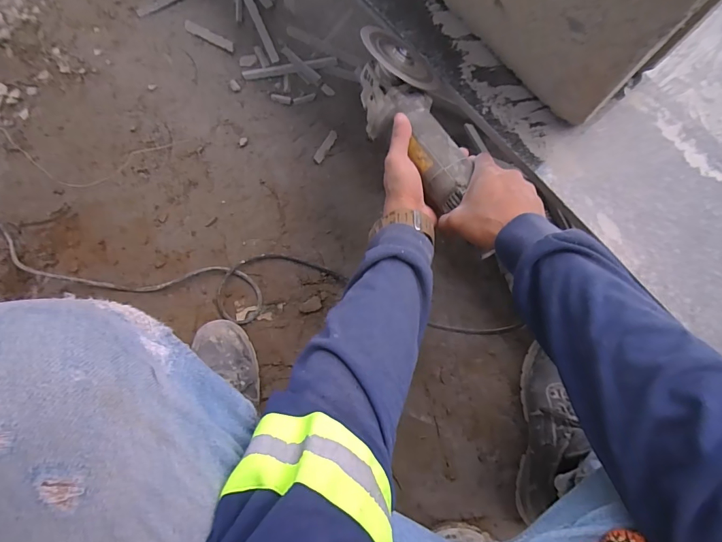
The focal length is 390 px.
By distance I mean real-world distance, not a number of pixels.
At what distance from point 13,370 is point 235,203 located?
58.3 centimetres

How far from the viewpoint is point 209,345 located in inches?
23.53

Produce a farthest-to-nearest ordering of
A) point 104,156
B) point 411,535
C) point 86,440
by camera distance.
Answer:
point 104,156
point 411,535
point 86,440

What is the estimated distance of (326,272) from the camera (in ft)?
2.273

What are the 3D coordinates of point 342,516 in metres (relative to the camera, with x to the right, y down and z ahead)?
(-0.010, 0.134, 0.215)

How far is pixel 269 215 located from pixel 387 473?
1.747ft

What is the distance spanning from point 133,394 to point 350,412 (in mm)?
143

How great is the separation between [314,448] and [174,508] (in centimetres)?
7.6

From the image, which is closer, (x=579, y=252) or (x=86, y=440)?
(x=86, y=440)

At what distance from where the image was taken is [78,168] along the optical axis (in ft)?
2.357

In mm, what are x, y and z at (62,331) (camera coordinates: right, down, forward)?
(-135, 27, 178)

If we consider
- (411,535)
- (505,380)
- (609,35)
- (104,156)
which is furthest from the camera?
(104,156)

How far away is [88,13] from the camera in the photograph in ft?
2.612

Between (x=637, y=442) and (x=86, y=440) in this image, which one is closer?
(x=86, y=440)

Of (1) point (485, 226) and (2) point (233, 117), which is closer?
(1) point (485, 226)

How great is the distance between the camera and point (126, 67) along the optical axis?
76.6cm

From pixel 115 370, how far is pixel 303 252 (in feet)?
1.697

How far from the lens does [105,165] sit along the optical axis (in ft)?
2.357

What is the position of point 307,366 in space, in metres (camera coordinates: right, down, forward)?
(-0.041, 0.074, 0.305)

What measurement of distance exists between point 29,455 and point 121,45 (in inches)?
34.60

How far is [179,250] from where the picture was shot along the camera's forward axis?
69.7cm

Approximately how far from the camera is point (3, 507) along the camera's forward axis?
150 mm

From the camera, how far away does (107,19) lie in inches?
31.27
